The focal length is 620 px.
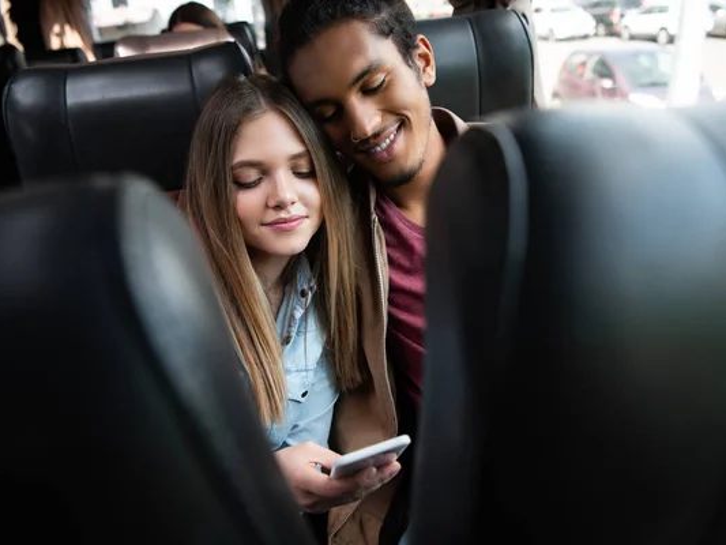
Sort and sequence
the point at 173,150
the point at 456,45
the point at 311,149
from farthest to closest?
the point at 456,45, the point at 173,150, the point at 311,149

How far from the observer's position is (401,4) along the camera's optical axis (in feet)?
3.60

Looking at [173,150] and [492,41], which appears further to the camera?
[492,41]

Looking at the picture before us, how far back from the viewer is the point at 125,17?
465 cm

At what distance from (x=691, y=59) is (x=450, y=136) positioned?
1.43 meters

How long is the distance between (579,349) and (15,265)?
0.28 meters

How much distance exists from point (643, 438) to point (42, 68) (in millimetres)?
1323

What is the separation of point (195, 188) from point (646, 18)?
2.28 meters

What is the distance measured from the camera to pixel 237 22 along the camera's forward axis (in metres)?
3.19

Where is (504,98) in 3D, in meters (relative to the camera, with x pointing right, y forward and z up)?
(0.36, 1.59, 0.45)

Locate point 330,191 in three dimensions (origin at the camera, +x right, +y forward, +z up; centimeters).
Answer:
(-5, 90, 12)

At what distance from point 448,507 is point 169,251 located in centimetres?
25

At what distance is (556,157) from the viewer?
33 cm

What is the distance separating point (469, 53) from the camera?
1.56 metres

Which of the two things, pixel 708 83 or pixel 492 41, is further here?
pixel 708 83

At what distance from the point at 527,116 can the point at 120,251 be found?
0.23 metres

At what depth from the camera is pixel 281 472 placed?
1.27 ft

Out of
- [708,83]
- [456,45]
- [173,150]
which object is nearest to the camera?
[173,150]

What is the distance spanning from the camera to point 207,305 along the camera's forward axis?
13.1 inches

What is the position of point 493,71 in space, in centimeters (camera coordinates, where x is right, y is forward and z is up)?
(33, 157, 51)

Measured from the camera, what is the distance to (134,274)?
0.96ft

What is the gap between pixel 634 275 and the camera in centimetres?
33

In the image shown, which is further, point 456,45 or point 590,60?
point 590,60
